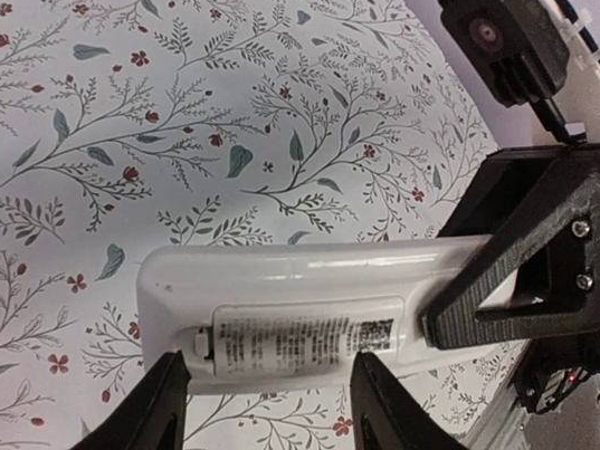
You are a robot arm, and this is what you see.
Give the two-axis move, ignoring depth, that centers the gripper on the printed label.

11 mm to the right; 3 mm up

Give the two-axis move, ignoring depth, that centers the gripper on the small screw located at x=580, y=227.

107 mm to the right; 29 mm up

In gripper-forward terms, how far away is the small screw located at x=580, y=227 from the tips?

about 22 mm

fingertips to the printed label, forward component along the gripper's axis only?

about 10 mm

